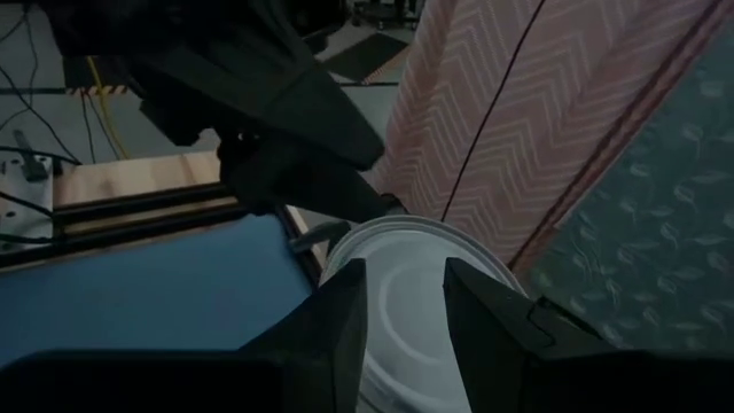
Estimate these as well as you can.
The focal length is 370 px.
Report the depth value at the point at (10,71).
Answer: About 206.9 cm
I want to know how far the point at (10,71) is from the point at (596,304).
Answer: About 321.1 cm
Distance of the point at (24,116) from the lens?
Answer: About 186.7 cm
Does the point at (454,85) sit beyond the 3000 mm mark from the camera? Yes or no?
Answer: No
